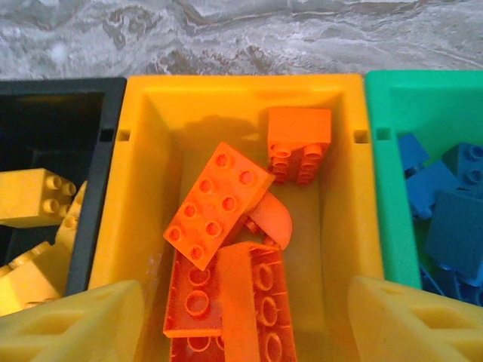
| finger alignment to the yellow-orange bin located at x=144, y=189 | left: 0.051 m, then up: 0.004 m |
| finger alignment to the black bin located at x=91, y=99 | left: 0.082 m, then up: 0.045 m |
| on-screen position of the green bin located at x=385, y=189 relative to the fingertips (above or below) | above |
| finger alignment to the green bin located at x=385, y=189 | right: 0.059 m, then up: 0.016 m |
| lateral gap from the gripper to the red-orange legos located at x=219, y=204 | left: 0.012 m |
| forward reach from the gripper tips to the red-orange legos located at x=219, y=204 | 0.060 m |
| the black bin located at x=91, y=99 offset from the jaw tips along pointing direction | 0.092 m |
